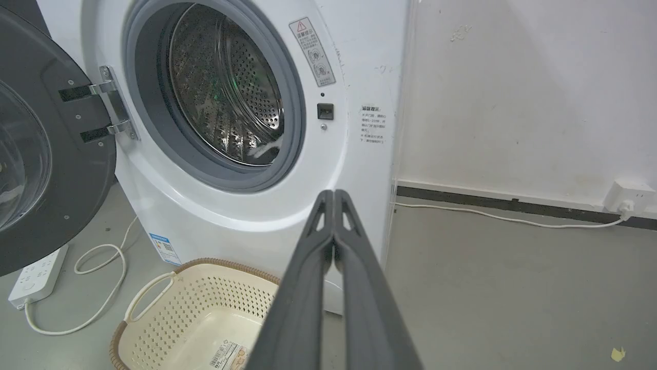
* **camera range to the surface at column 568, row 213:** 0.79 m
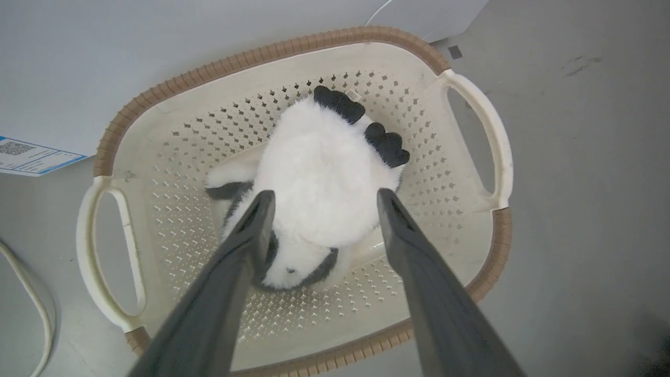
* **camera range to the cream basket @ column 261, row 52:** 0.23 m
